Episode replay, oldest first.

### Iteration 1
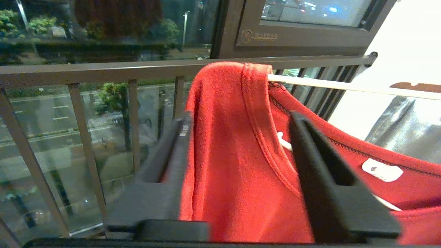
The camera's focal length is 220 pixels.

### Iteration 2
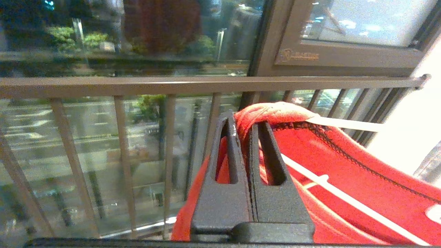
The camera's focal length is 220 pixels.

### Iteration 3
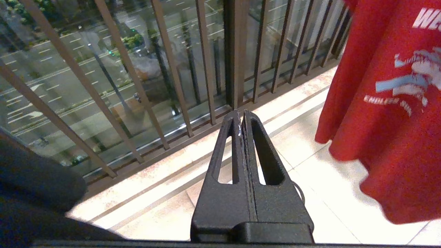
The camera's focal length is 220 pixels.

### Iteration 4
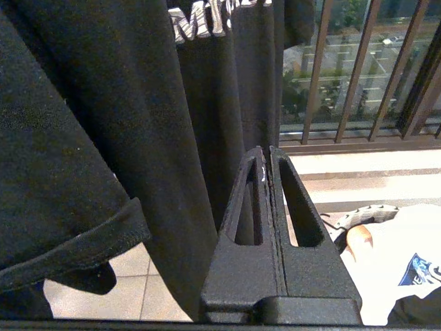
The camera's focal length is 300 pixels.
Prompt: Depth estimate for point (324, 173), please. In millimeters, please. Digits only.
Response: 1210

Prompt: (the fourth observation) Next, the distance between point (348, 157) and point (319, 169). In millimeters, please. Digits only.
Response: 153

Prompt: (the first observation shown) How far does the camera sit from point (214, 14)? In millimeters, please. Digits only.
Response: 616

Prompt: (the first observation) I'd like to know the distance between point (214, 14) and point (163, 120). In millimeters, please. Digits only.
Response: 369

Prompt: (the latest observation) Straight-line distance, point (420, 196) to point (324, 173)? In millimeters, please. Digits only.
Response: 550

